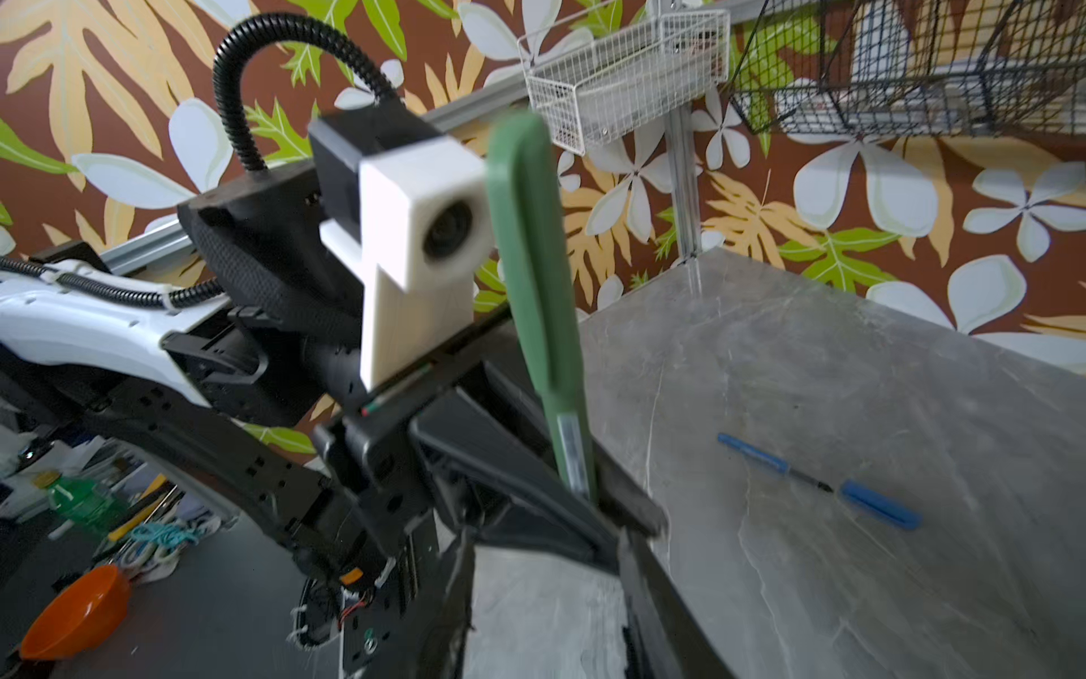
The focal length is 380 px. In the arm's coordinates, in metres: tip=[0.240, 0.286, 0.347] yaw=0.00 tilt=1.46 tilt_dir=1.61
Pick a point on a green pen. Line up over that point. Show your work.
Green pen: pixel (531, 264)
Going straight down, the gripper lands: below the image
Offset right in the image ~ 0.017 m
Offset up in the image ~ 0.018 m
Image right, in the arm's axes = (cos(yaw), sin(yaw)) = (cos(0.00), sin(0.00)) = (1.000, 0.000)
Image up, in the arm's axes = (-sin(yaw), cos(yaw)) = (0.000, 1.000)
Move = offset right * image right + offset up * image up = 0.017 * (1.000, 0.000) + 0.018 * (0.000, 1.000) = (0.017, 0.018) m
Goal = tip + move = (0.240, 0.286) + (0.017, 0.018) = (0.257, 0.304) m
Distance to move = sqrt(0.017**2 + 0.018**2) = 0.025 m
Already lined up (within 0.02 m)? 0.025 >= 0.02, so no
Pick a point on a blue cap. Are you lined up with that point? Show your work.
Blue cap: pixel (881, 512)
Going straight down, the gripper lands: below the image
Offset right in the image ~ 0.239 m
Offset up in the image ~ 0.171 m
Image right, in the arm's axes = (cos(yaw), sin(yaw)) = (cos(0.00), sin(0.00)) = (1.000, 0.000)
Image up, in the arm's axes = (-sin(yaw), cos(yaw)) = (0.000, 1.000)
Move = offset right * image right + offset up * image up = 0.239 * (1.000, 0.000) + 0.171 * (0.000, 1.000) = (0.239, 0.171) m
Goal = tip + move = (0.240, 0.286) + (0.239, 0.171) = (0.479, 0.457) m
Distance to move = sqrt(0.239**2 + 0.171**2) = 0.294 m
Lined up (within 0.02 m)? 0.294 >= 0.02, so no
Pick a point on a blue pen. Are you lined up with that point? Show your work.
Blue pen: pixel (763, 458)
Going straight down, the gripper lands: below the image
Offset right in the image ~ 0.166 m
Offset up in the image ~ 0.247 m
Image right, in the arm's axes = (cos(yaw), sin(yaw)) = (cos(0.00), sin(0.00)) = (1.000, 0.000)
Image up, in the arm's axes = (-sin(yaw), cos(yaw)) = (0.000, 1.000)
Move = offset right * image right + offset up * image up = 0.166 * (1.000, 0.000) + 0.247 * (0.000, 1.000) = (0.166, 0.247) m
Goal = tip + move = (0.240, 0.286) + (0.166, 0.247) = (0.406, 0.533) m
Distance to move = sqrt(0.166**2 + 0.247**2) = 0.298 m
Lined up (within 0.02 m)? 0.298 >= 0.02, so no
